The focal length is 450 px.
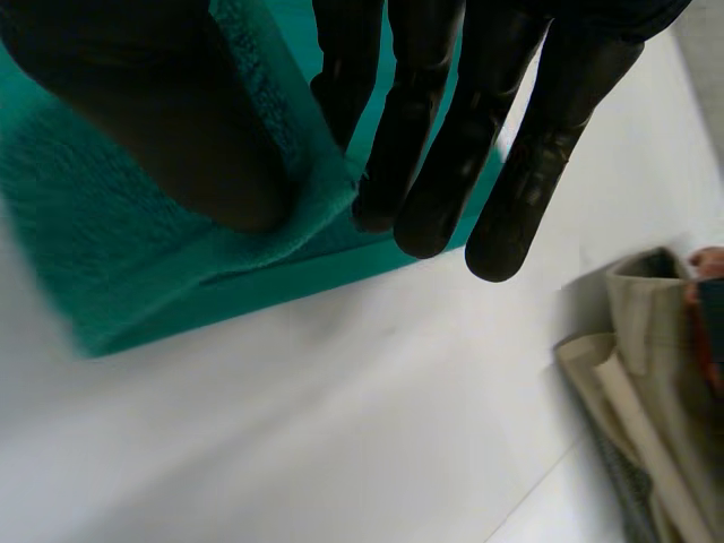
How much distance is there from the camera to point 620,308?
0.885ft

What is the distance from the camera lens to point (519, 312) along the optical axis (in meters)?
0.302

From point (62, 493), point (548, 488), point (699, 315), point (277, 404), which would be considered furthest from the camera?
point (548, 488)

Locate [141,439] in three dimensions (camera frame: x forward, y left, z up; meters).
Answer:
(0.167, 0.082, -0.065)

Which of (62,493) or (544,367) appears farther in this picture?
(544,367)

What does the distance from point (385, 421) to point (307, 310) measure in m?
0.071

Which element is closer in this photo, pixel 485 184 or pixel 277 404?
pixel 277 404

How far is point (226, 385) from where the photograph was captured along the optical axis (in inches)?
7.42

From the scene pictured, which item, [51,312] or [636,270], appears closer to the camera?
[51,312]

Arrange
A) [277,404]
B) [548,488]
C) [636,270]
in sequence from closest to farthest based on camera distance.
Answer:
[277,404]
[548,488]
[636,270]

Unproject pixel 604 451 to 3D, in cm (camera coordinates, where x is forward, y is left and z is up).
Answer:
(31.9, -17.8, -13.3)

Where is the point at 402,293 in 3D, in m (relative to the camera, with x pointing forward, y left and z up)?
(0.250, -0.025, -0.014)

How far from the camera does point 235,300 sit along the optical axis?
197mm

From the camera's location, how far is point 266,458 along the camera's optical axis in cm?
19.2

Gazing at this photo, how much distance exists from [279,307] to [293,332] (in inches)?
0.53

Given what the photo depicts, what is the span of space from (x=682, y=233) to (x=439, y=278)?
368mm

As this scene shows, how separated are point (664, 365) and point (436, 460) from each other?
13.8 cm

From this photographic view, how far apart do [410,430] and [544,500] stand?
0.122m

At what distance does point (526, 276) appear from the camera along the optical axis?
31.3 centimetres

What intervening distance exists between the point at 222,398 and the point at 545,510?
22.6cm

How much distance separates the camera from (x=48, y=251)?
16.0cm

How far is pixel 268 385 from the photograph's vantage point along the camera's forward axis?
0.199 m

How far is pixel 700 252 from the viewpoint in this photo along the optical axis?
14.44 inches
